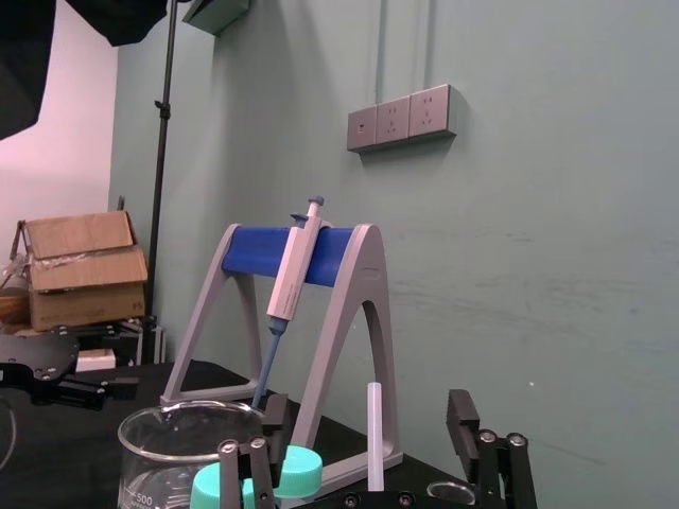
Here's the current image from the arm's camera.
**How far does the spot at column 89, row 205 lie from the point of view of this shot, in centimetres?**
241.3 cm.

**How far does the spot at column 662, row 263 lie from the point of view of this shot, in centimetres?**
55.4 cm.

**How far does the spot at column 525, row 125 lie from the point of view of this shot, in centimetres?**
69.4 cm.

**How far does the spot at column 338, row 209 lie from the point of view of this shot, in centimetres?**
101.4 cm.

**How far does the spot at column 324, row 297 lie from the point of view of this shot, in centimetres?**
103.1 cm.

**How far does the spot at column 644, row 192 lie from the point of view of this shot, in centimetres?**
57.2 cm.

